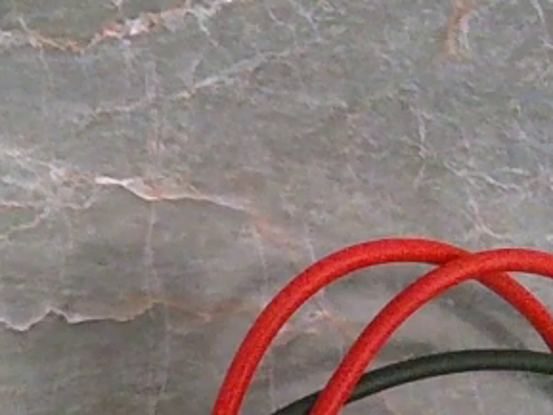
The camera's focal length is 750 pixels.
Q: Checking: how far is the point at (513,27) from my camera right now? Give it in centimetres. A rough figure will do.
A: 14 centimetres.
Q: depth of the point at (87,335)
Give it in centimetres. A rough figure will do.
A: 11 centimetres.
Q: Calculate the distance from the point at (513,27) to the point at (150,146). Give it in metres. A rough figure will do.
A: 0.07 metres.
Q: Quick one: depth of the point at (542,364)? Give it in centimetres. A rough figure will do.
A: 12 centimetres.
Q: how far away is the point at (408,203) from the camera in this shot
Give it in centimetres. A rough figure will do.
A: 13 centimetres.
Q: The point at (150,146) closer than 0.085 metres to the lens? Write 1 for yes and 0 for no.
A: 0
